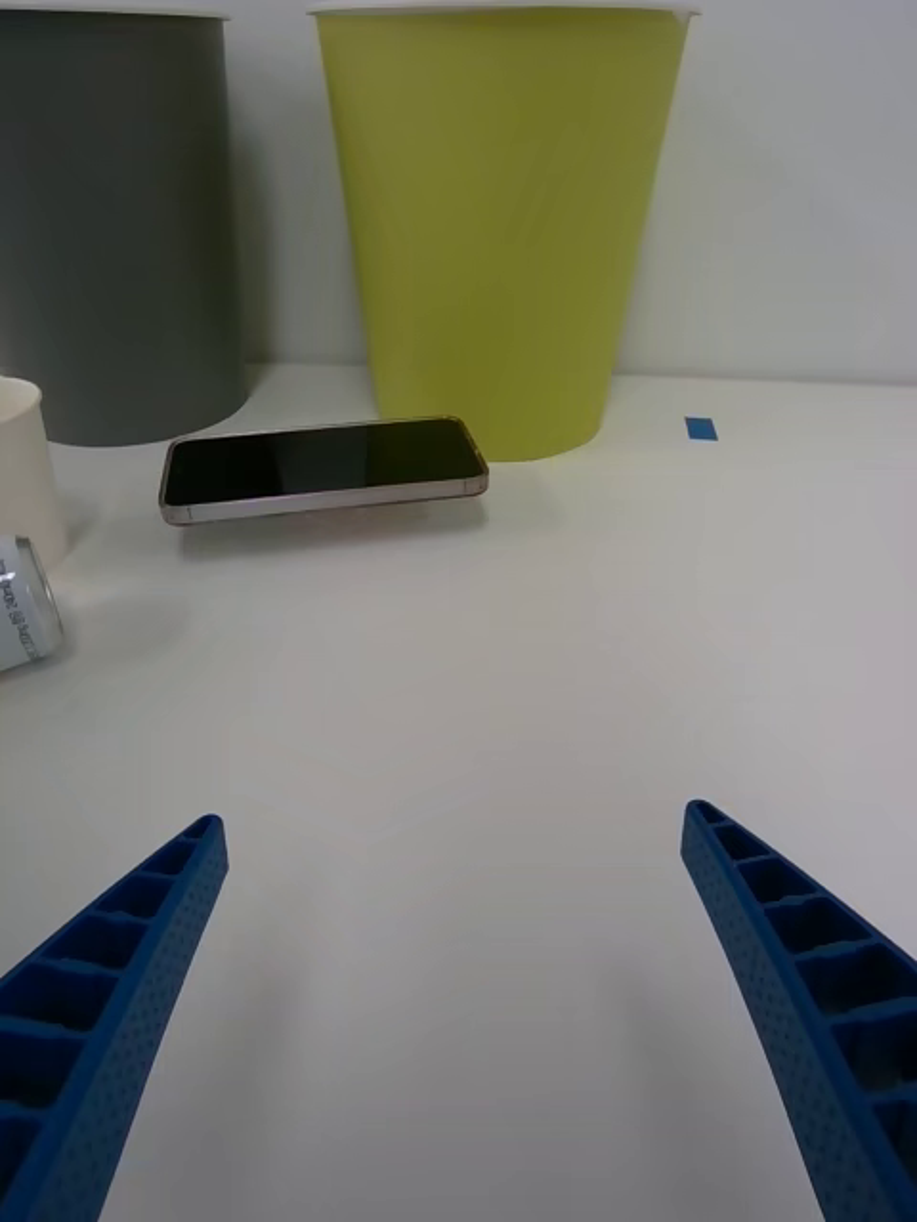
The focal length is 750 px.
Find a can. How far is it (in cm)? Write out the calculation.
Location: (29, 621)
Endpoints: (31, 545), (31, 661)
Size in the image = 661 - 545 = 116 px
Actual size ~ 4.8 cm
Distance = focal length * actual size / size in the image = 750 * 4.8 / 116 = 31.0 cm
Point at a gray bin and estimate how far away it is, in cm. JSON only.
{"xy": [119, 243], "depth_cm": 42.0}
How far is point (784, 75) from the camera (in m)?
0.476
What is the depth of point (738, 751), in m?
0.279
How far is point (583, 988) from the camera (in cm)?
20.8
